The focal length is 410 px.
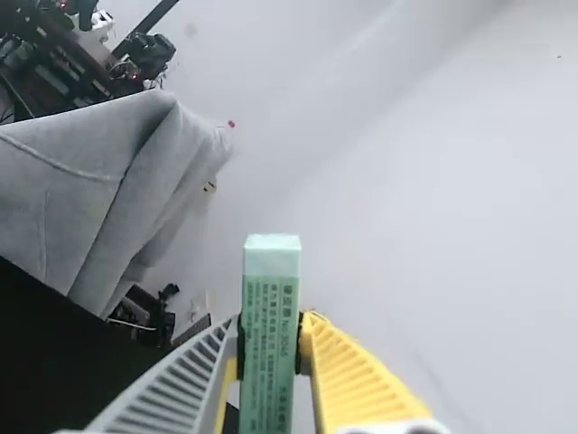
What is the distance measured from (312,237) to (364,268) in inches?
9.55

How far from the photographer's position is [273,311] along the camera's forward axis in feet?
0.409

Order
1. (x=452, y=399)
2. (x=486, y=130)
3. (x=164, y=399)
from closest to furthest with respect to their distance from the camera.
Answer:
(x=164, y=399) → (x=452, y=399) → (x=486, y=130)

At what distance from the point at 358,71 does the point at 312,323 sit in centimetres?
146.6

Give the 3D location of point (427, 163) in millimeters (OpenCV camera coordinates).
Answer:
(399, -134, 1108)

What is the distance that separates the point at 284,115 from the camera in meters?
1.507

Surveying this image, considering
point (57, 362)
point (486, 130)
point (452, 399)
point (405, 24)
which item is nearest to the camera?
point (57, 362)

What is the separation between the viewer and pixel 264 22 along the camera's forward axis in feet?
4.798

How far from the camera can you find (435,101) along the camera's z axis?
1.243 metres

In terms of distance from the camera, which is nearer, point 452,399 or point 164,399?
point 164,399

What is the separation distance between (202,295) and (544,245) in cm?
103.4

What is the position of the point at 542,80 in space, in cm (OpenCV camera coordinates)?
(65.1, -33.0, 101.9)

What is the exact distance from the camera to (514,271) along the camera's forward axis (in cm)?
78.1

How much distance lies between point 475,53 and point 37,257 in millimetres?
1297

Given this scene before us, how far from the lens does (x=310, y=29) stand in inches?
57.73

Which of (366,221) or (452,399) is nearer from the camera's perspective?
(452,399)

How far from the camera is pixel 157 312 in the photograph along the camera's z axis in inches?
56.98

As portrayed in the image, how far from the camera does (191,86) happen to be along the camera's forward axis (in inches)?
59.08

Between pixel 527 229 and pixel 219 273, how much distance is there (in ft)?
3.169

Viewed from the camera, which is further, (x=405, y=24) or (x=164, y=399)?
(x=405, y=24)

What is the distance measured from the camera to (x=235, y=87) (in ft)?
4.930

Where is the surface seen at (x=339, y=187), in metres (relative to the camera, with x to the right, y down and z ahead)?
(0.188, -0.080, 1.289)

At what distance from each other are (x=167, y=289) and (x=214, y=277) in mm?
210
